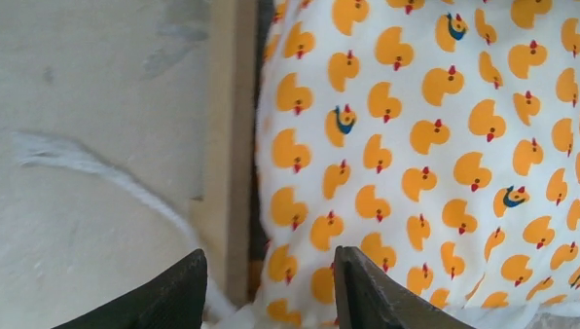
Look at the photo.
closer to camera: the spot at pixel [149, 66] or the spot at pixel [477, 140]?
the spot at pixel [477, 140]

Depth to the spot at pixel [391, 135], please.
17.1 cm

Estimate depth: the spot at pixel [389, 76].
16.7 cm

